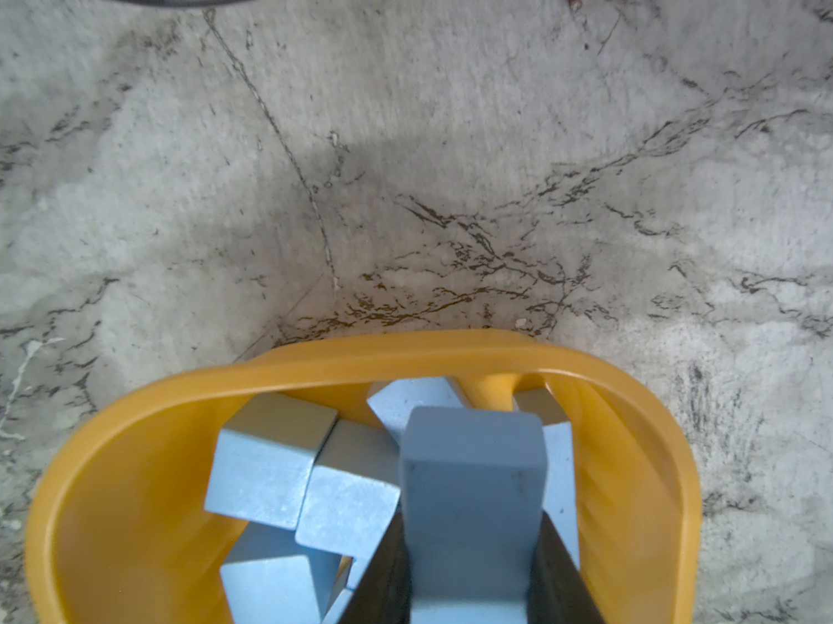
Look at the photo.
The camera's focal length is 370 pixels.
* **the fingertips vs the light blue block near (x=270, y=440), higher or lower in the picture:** Lower.
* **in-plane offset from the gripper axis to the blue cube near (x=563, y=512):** Right 3 cm / down 3 cm.
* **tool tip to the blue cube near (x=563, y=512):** 6 cm.
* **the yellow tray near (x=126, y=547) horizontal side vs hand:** Left.
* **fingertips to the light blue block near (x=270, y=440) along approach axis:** 3 cm.
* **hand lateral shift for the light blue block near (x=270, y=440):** Left 7 cm.
